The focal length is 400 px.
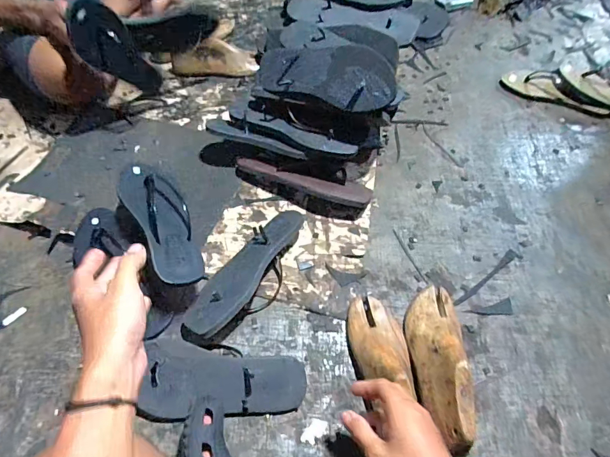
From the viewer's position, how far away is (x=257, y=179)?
30.14 inches

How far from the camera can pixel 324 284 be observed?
66.1 cm

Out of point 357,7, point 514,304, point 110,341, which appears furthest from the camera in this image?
point 357,7

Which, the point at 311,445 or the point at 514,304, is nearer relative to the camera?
the point at 311,445

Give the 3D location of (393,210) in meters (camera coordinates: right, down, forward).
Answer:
(0.169, -0.035, 0.772)

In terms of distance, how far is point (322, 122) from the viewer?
27.62 inches

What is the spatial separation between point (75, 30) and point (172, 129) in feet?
0.802

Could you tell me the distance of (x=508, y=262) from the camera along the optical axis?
0.717m

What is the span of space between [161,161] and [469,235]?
614 millimetres

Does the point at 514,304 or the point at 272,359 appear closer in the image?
the point at 272,359

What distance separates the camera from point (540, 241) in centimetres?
75.1

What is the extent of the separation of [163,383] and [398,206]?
51.5 cm

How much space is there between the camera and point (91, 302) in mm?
322

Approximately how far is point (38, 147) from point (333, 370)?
745 mm

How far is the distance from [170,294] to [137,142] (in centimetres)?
37.4

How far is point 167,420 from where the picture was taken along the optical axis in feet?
1.724

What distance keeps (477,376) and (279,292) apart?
324 mm

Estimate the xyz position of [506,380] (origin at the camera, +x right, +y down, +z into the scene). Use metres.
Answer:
(0.297, 0.225, 0.597)

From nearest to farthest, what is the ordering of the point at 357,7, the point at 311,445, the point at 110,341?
the point at 110,341
the point at 311,445
the point at 357,7

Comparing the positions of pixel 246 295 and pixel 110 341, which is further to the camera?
pixel 246 295

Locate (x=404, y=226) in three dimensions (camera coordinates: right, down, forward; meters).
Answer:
(0.185, -0.003, 0.753)

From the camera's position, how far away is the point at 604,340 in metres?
0.643

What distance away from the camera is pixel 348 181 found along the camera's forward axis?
800mm
